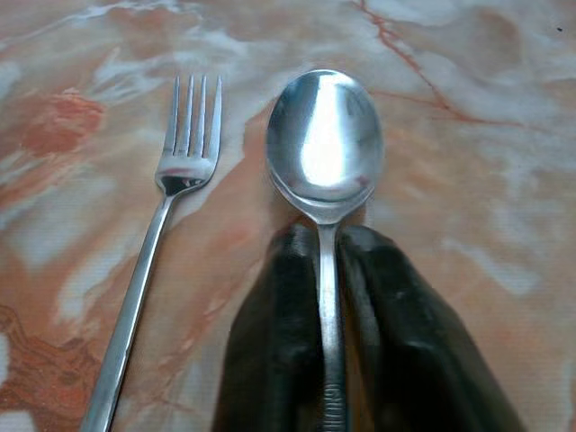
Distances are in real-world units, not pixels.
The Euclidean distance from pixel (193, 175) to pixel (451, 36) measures 15.2 centimetres.
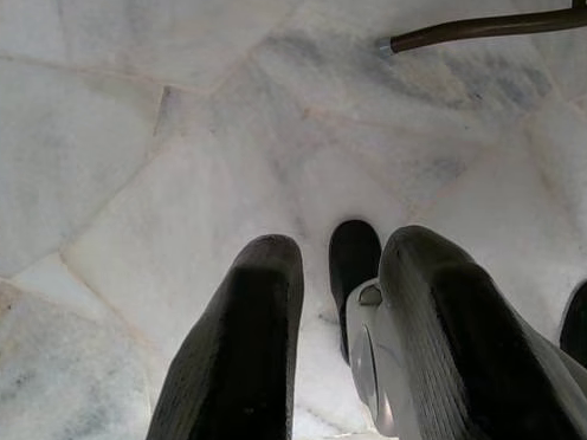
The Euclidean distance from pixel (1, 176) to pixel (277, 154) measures 39.2 centimetres.
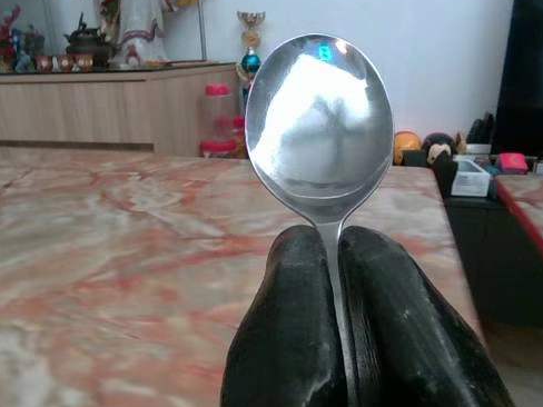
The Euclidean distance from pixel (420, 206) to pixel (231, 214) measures 25.6 centimetres.
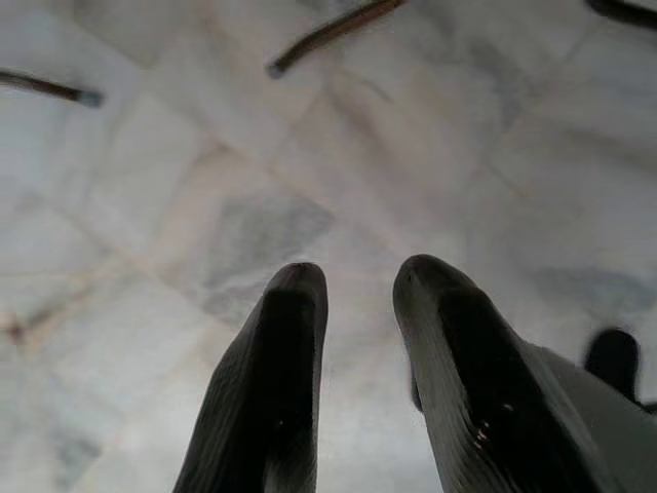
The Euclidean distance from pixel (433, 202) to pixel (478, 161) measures 9.3 centimetres.
